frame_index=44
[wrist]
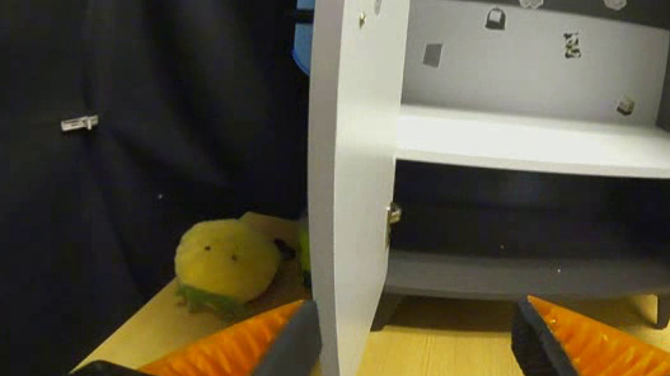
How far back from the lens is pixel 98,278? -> 87.1 centimeters
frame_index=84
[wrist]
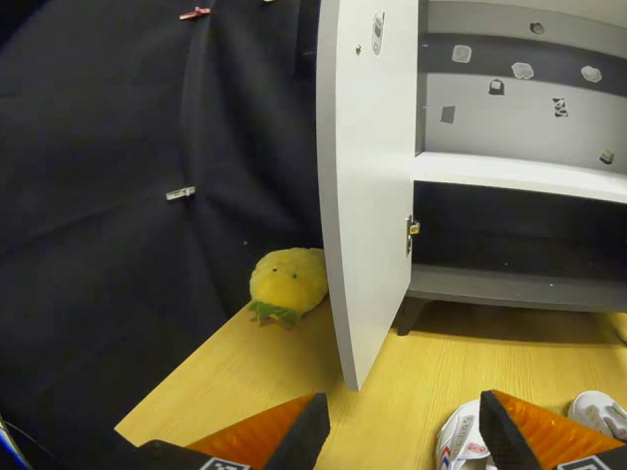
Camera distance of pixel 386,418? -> 35.7 centimeters
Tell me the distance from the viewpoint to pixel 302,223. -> 93.2 centimeters
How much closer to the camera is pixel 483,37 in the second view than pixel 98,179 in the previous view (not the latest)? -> 35.9 centimeters
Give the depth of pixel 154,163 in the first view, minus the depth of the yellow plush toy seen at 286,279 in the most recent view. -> 27.2 centimeters
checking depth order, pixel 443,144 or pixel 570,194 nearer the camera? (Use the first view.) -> pixel 443,144
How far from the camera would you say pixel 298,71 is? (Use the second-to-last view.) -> 77.4 centimeters
